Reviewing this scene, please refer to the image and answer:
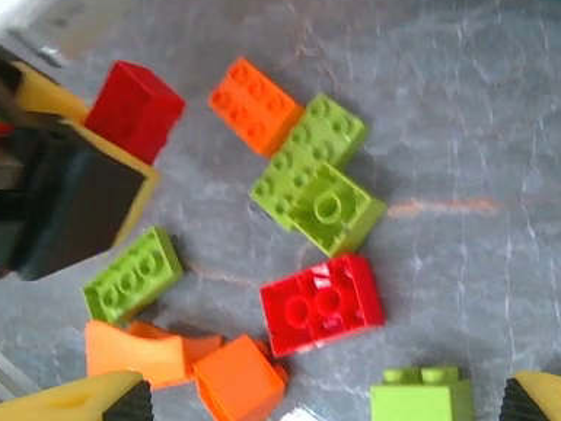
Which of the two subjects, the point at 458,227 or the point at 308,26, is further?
the point at 308,26

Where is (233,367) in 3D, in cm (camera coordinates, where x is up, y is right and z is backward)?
(-7.1, -2.1, -26.5)

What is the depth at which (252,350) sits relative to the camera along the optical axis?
0.27 m

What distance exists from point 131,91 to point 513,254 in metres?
0.17

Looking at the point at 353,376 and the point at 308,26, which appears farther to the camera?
the point at 308,26

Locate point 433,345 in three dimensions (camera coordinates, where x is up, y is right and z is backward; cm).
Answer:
(-5.7, 6.5, -23.9)

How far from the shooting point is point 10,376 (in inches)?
15.17

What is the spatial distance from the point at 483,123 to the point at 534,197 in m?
0.04

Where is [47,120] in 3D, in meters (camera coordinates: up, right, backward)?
(0.032, -0.081, -0.203)

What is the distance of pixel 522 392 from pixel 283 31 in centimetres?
26.3

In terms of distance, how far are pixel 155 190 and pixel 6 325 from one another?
0.15m

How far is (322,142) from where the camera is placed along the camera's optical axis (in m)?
0.27

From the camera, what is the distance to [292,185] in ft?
0.90

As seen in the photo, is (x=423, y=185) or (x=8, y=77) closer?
(x=8, y=77)

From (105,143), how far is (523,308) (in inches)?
6.95

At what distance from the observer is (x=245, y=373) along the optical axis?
263 millimetres

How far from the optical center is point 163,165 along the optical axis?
0.34 m

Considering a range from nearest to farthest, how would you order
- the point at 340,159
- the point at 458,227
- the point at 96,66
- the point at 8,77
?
the point at 8,77 → the point at 458,227 → the point at 340,159 → the point at 96,66

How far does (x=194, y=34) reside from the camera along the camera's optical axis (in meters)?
0.35

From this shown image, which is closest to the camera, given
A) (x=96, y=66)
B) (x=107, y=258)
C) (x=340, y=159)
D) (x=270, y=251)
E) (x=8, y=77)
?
(x=8, y=77)

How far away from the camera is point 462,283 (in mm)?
236

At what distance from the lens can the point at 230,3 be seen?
33.6 cm

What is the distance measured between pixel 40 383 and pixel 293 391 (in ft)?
0.61
